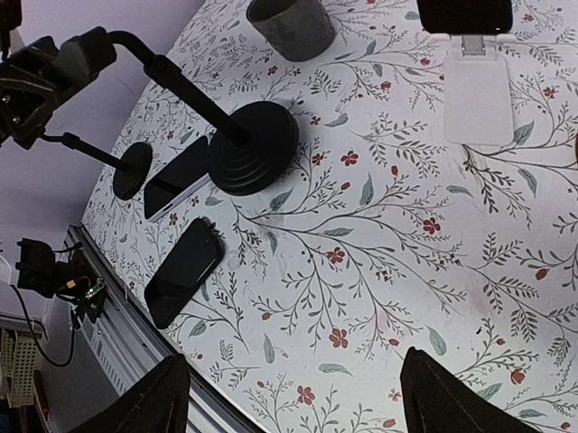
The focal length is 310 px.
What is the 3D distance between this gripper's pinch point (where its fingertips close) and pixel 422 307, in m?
0.166

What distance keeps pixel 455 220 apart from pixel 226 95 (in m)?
0.362

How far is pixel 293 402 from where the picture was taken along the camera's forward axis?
9.76 inches

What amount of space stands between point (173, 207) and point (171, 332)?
0.172m

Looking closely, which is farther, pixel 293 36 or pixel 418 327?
pixel 293 36

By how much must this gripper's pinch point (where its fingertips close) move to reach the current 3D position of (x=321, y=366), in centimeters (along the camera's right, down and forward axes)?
(2.6, 8.1, 15.4)

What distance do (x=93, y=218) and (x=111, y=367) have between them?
0.318 metres

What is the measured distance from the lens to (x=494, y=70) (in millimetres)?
231

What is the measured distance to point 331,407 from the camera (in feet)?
0.755

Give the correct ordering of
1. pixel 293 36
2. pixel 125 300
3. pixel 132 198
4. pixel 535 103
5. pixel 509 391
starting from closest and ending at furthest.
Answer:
pixel 509 391 < pixel 535 103 < pixel 293 36 < pixel 125 300 < pixel 132 198

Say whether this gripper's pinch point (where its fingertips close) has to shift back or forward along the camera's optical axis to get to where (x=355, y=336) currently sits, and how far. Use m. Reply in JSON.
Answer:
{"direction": "forward", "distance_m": 0.148}

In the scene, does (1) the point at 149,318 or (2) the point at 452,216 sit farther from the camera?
(1) the point at 149,318

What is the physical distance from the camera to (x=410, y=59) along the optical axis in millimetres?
291

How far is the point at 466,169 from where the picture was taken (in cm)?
23.3

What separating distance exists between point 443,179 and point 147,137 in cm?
50.6

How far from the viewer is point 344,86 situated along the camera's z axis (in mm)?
326

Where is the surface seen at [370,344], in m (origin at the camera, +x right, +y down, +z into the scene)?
(0.066, 0.107, 0.233)

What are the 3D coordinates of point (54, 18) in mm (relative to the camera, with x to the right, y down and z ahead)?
(-514, -429, 438)

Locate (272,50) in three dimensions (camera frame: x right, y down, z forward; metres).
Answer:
(-0.027, -0.247, 0.416)

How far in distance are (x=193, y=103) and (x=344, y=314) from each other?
0.226m

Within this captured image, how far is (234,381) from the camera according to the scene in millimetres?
285

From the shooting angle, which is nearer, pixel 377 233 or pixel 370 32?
pixel 377 233

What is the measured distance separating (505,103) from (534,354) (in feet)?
0.699

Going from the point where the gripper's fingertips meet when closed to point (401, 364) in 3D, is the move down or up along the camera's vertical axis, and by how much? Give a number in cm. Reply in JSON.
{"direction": "down", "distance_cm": 6.7}

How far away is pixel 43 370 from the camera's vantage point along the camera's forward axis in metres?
0.556

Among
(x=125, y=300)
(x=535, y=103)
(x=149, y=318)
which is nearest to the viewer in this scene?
(x=535, y=103)

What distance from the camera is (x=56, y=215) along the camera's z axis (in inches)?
23.60
